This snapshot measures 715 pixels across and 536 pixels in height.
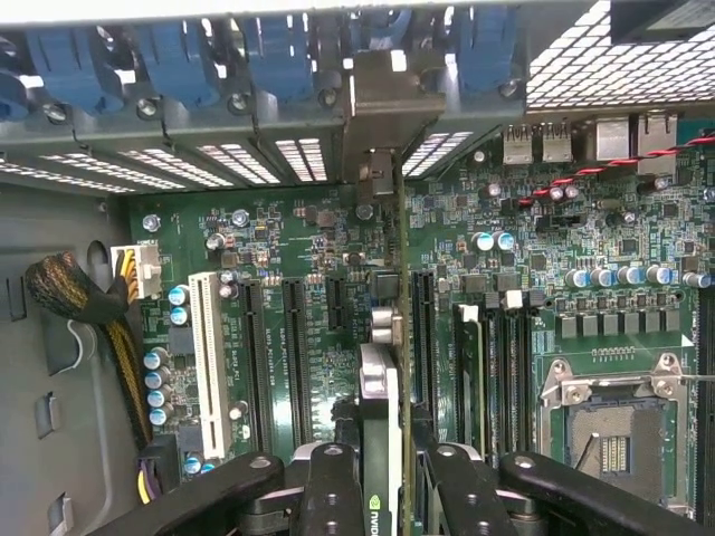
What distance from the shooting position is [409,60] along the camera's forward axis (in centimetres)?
9.8

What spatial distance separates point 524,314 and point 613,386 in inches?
2.50

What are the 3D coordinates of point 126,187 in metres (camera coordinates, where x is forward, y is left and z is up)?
(0.173, 0.091, 0.034)

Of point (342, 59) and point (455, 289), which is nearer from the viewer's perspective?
point (342, 59)

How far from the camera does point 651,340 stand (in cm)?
21.9

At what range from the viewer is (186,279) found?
209 mm

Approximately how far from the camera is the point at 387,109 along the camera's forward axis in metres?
0.098

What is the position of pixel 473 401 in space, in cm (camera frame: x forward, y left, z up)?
(21.4, -5.7, -6.3)

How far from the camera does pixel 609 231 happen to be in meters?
0.214

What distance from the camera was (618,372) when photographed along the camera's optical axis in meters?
0.220

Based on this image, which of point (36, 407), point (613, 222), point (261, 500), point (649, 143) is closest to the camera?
point (261, 500)

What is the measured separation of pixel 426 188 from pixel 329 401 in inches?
4.49

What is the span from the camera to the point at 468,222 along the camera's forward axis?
0.212 m

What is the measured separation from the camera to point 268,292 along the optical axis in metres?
0.211

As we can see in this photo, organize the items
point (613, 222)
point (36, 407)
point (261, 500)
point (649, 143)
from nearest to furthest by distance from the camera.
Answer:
point (261, 500)
point (36, 407)
point (649, 143)
point (613, 222)

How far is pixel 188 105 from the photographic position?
0.094 metres

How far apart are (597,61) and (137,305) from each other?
0.677 feet

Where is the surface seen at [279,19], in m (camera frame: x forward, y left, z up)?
(0.082, 0.014, 0.048)

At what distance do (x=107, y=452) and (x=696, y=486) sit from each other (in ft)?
0.951

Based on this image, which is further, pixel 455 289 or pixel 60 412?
pixel 455 289

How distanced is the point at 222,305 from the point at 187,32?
14.4 centimetres

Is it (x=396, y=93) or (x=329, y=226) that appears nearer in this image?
(x=396, y=93)

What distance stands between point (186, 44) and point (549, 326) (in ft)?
0.649
